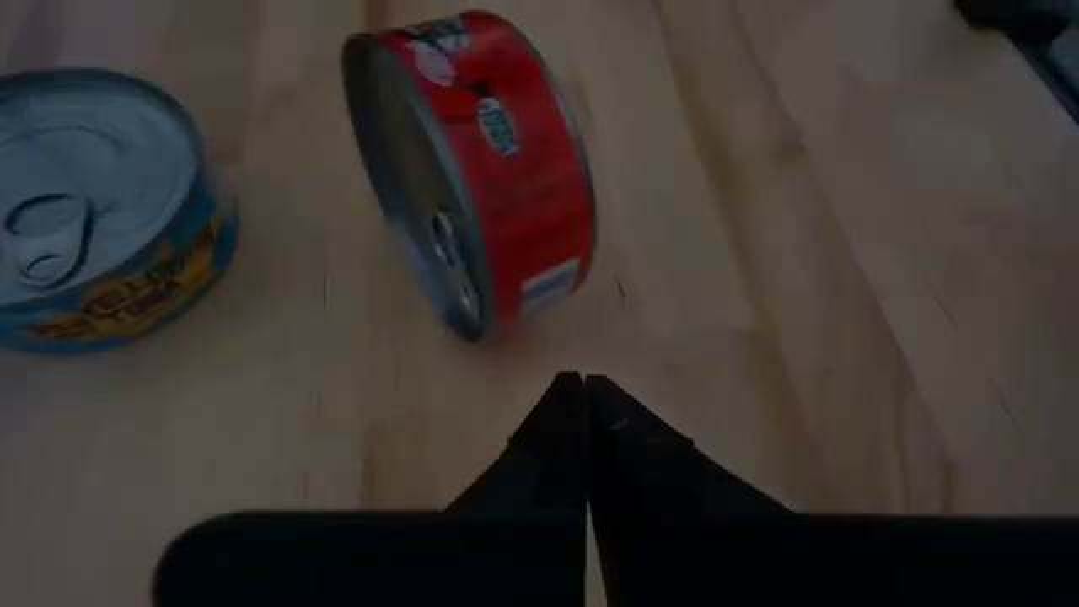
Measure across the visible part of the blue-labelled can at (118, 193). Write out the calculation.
Real span ≈ 8.6 cm
Edge pixels: (118, 73), (118, 344)
Apparent span = 344 − 73 = 271 px
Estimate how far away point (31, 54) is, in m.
0.215
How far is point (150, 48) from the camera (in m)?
0.223
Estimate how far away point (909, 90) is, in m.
0.260
